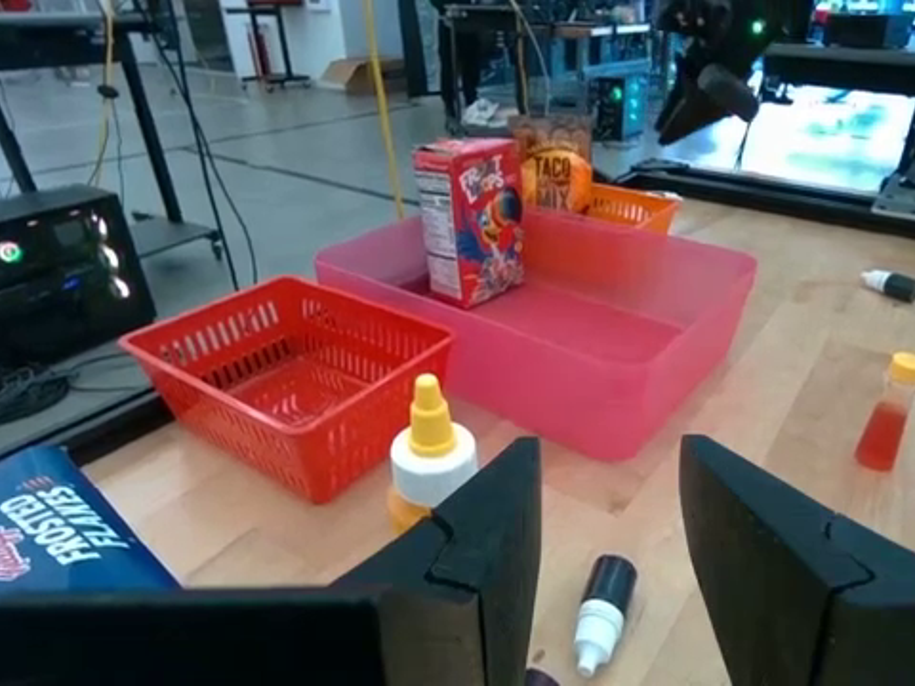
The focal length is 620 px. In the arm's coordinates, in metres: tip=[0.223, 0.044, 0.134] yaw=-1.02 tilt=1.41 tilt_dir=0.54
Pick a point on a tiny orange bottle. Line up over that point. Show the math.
Tiny orange bottle: at (877, 448)
Going straight down, the gripper lands: below the image
Offset right in the image ≈ 0.171 m
Offset up in the image ≈ 0.175 m
Image right, in the arm's axes = (cos(yaw), sin(yaw)) = (cos(-1.02), sin(-1.02)) = (0.523, -0.852)
Image up, in the arm's axes = (-sin(yaw), cos(yaw)) = (0.852, 0.523)
Move = offset right · image right + offset up · image up = 0.171 · (0.523, -0.852) + 0.175 · (0.852, 0.523) = (0.239, -0.054) m
Target = tip + move = (0.223, 0.044) + (0.239, -0.054) = (0.462, -0.010) m
Distance to move = √(0.239² + (-0.054)²) = 0.245 m
Lined up before the move (within 0.02 m)? 0.245 ≥ 0.02, so no
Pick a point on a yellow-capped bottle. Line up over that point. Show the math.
Yellow-capped bottle: at (433, 450)
Going straight down, the gripper lands: below the image
Offset right in the image ≈ -0.043 m
Offset up in the image ≈ 0.064 m
Image right, in the arm's axes = (cos(yaw), sin(yaw)) = (cos(-1.02), sin(-1.02)) = (0.523, -0.852)
Image up, in the arm's axes = (-sin(yaw), cos(yaw)) = (0.852, 0.523)
Move = offset right · image right + offset up · image up = -0.043 · (0.523, -0.852) + 0.064 · (0.852, 0.523) = (0.032, 0.070) m
Target = tip + move = (0.223, 0.044) + (0.032, 0.070) = (0.255, 0.114) m
Distance to move = √(0.032² + 0.070²) = 0.077 m
Lined up before the move (within 0.02 m)? 0.077 ≥ 0.02, so no
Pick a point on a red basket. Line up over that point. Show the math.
Red basket: at (281, 368)
Going straight down, the gripper lands: below the image
Offset right in the image ≈ -0.181 m
Offset up in the image ≈ 0.261 m
Image right, in the arm's axes = (cos(yaw), sin(yaw)) = (cos(-1.02), sin(-1.02)) = (0.523, -0.852)
Image up, in the arm's axes = (-sin(yaw), cos(yaw)) = (0.852, 0.523)
Move = offset right · image right + offset up · image up = -0.181 · (0.523, -0.852) + 0.261 · (0.852, 0.523) = (0.128, 0.291) m
Target = tip + move = (0.223, 0.044) + (0.128, 0.291) = (0.351, 0.335) m
Distance to move = √(0.128² + 0.291²) = 0.318 m
Lined up before the move (within 0.02 m)? 0.318 ≥ 0.02, so no
